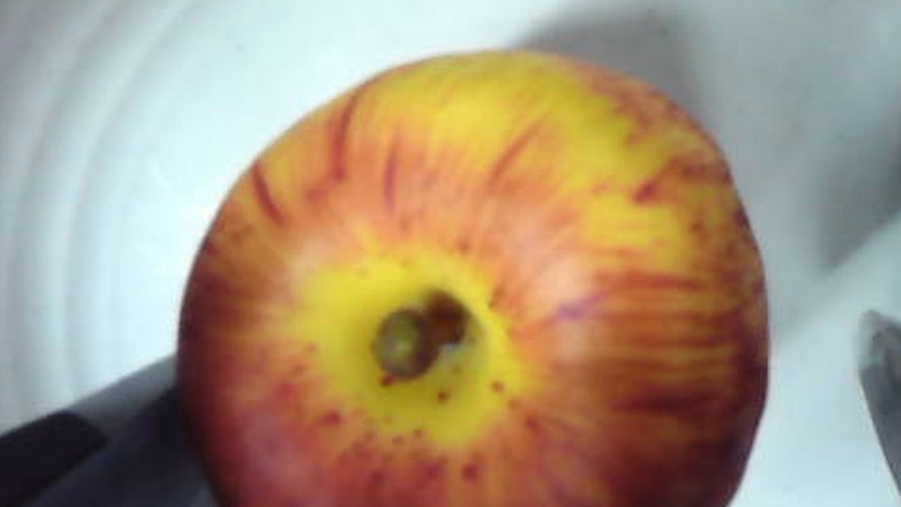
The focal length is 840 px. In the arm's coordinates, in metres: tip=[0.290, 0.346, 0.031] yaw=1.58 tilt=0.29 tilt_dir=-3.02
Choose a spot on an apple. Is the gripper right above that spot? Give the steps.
Apple: pixel (473, 335)
Where the gripper would land: (571, 335)
Offset right in the picture ≈ -0.009 m
Offset up in the picture ≈ 0.012 m
Picture right, in the arm's axes = (cos(yaw), sin(yaw)) = (cos(1.58), sin(1.58)) = (-0.009, 1.000)
Picture up, in the arm's axes = (-sin(yaw), cos(yaw)) = (-1.000, -0.009)
Move = offset right × picture right + offset up × picture up = -0.009 × (-0.009, 1.000) + 0.012 × (-1.000, -0.009) = (-0.012, -0.009) m
New position = tip + move = (0.290, 0.346) + (-0.012, -0.009) = (0.278, 0.337) m
Distance to move = √((-0.012)² + (-0.009)²) = 0.015 m
Lined up (within 0.02 m)? 0.015 < 0.02, so yes
